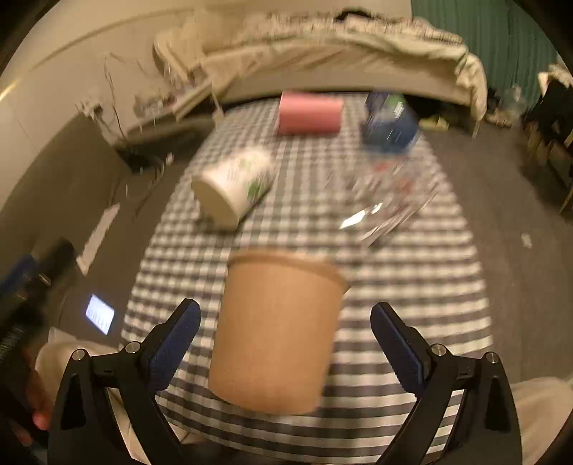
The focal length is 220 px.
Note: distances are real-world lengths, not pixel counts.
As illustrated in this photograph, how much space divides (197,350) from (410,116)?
37.0 cm

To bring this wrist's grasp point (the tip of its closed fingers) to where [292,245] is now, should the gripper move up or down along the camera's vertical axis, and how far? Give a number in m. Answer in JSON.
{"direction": "up", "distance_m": 0.031}

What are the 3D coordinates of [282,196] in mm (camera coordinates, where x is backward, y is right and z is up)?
(-258, -5, 52)

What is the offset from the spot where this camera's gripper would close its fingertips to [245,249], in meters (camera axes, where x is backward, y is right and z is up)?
(-0.097, -0.044, 0.027)

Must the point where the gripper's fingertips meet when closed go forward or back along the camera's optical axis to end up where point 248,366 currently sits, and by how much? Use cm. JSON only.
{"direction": "back", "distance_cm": 3.2}

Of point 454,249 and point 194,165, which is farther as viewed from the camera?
point 194,165

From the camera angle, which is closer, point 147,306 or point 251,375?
point 251,375

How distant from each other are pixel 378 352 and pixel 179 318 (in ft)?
0.476

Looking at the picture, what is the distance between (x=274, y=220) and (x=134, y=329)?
208 mm

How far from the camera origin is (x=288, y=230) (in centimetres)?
22.9

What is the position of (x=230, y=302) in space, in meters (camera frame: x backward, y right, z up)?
(-0.119, -0.032, -0.035)

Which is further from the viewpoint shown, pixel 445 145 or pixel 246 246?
pixel 445 145

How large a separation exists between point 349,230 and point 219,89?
144.6 centimetres

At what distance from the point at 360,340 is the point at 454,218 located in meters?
0.171

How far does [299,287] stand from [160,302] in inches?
7.07

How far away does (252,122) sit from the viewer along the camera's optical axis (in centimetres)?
38.7

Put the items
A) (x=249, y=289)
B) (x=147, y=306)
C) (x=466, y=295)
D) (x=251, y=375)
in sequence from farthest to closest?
(x=147, y=306) > (x=466, y=295) > (x=249, y=289) > (x=251, y=375)

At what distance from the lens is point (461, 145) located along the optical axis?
0.990m

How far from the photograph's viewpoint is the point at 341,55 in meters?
0.890

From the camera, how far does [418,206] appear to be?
0.699 feet

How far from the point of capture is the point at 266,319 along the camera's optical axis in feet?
0.345

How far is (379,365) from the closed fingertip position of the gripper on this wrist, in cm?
9.5

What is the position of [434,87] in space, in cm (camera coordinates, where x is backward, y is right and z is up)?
(-86.5, 89.8, 93.0)

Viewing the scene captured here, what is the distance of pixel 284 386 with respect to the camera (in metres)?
0.092

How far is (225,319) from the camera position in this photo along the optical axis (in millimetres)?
117

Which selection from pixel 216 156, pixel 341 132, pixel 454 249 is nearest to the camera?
pixel 454 249

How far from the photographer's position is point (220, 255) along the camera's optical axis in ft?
0.744
